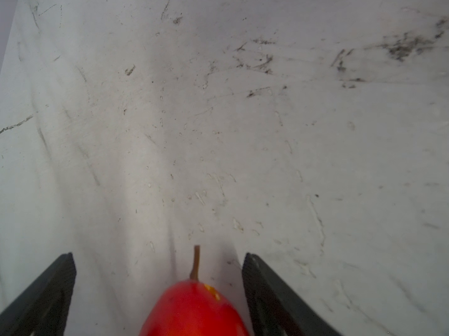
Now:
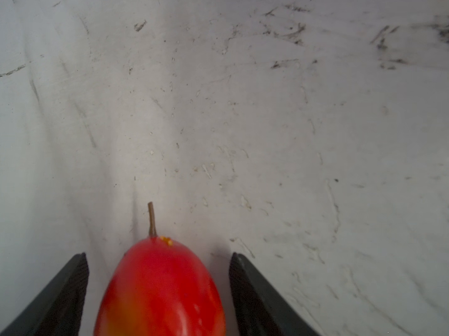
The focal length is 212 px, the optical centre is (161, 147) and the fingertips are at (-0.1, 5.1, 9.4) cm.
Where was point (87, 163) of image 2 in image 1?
[92, 201]
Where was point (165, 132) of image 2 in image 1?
[160, 165]
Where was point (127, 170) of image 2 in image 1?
[128, 204]
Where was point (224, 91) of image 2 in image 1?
[208, 121]
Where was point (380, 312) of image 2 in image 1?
[373, 321]
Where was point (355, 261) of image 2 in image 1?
[344, 273]
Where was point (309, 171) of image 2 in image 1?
[291, 190]
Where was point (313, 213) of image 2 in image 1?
[300, 229]
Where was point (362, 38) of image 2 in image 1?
[323, 62]
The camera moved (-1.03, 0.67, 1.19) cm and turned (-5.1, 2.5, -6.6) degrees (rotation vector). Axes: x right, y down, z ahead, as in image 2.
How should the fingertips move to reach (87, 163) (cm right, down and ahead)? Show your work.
Same point in image 1: (92, 201)
Lens distortion: small, but non-square pixels can throw off triangulation
Estimated depth ≈ 14.8 cm
Right of the camera = (x − centre x) × depth ÷ focal length = (87 − 161) × 14.8 ÷ 212 = -5.2 cm
Down from the camera = (y − centre y) × depth ÷ focal length = (163 − 147) × 14.8 ÷ 212 = 1.1 cm
From the fingertips = (right, down, depth) − fingertips = (-5.2, 1.1, 14.8) − (-0.1, 5.1, 9.4) = (-5.1, -4.0, 5.4) cm
If I closed now, would that point be between the fingertips? no
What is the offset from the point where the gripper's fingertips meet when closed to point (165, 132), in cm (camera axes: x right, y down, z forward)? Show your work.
Same point in image 1: (160, 165)
Lens distortion: small
Without the rotation = (160, 165) rotated by (5.1, -2.5, 6.6) degrees = (150, 145)
Parallax in x = 150 − 165 = -15 px
Pixels from centre = 150 − 161 = -11 px
Depth = (focal length × move right − pixels from centre × move ahead) ÷ parallax = (212 × (-1.03) − (-11) × 1.19) ÷ (-15) = (-218.36 − (-13.09)) ÷ (-15) = -205.27 ÷ (-15) = 13.7 cm
Right of the camera = (x − centre x) × depth ÷ focal length = (165 − 161) × 13.7 ÷ 212 = 0.3 cm
Down from the camera = (y − centre y) × depth ÷ focal length = (132 − 147) × 13.7 ÷ 212 = -1.0 cm
From the fingertips = (right, down, depth) − fingertips = (0.3, -1.0, 13.7) − (-0.1, 5.1, 9.4) = (0.4, -6.1, 4.3) cm
If I closed now, would that point be between the fingertips? no
